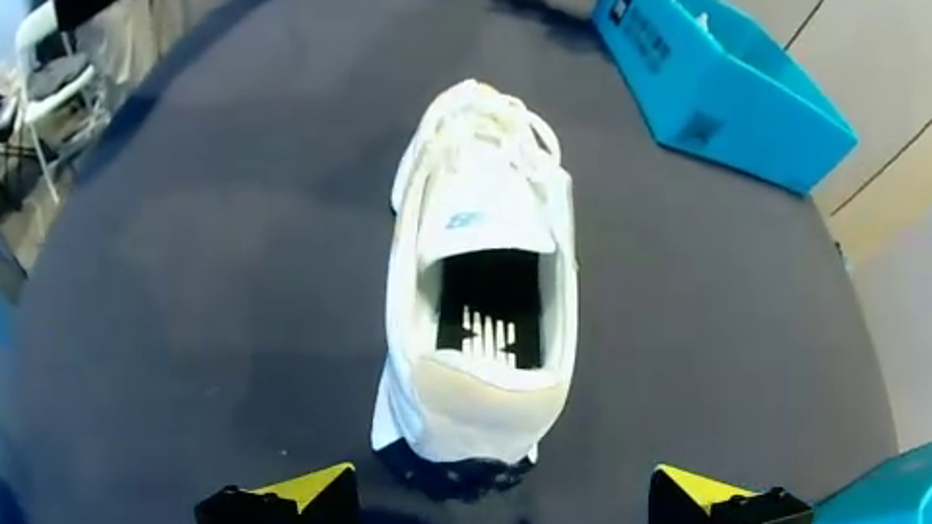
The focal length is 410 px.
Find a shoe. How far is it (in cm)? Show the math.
Position in the image: (465, 204)
Endpoints: (388, 265), (576, 281)
Size in the image = √((576 - 388)² + (281 - 265)²) = 189 px
True size ≈ 8.3 cm
Distance from the camera = focal length · true size / size in the image = 410 · 8.3 / 189 = 18.0 cm
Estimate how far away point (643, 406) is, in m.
0.269
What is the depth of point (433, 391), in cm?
13.6
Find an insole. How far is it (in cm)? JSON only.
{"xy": [490, 323], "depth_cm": 22.5}
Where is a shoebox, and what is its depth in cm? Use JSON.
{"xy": [723, 98], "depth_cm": 34.4}
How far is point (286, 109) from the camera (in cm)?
30.4
